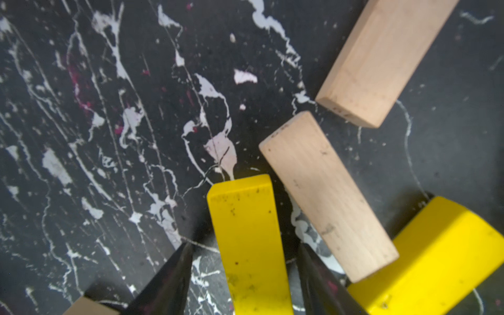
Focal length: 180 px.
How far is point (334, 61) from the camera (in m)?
0.08
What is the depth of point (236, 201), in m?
0.07
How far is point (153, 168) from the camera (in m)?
0.09
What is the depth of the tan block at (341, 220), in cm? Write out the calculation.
Real size ≈ 7.5 cm
Edge pixels: (281, 126), (375, 272)
Size in pixels = √((375 - 281)² + (272 - 126)²) = 174 px
Depth = focal length · real size / size in pixels = 180 · 7.5 / 174 = 7.8 cm
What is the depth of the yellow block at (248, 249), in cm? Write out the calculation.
Real size ≈ 2.7 cm
Edge pixels: (221, 255), (282, 243)
Size in pixels = √((282 - 221)² + (255 - 243)²) = 62 px
Depth = focal length · real size / size in pixels = 180 · 2.7 / 62 = 7.8 cm
